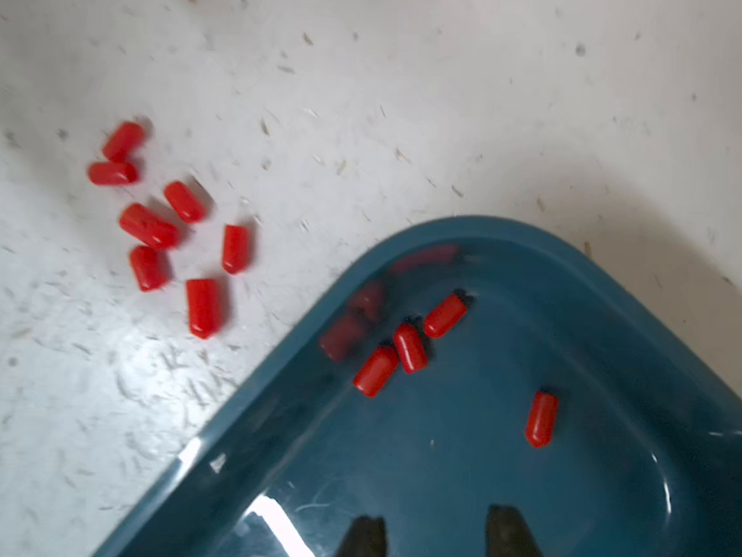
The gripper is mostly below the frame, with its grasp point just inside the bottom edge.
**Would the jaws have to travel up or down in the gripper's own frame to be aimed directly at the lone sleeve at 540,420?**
Down.

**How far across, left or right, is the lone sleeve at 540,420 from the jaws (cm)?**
4.6 cm right.

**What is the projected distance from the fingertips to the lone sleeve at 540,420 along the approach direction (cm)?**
Roughly 7.3 cm.

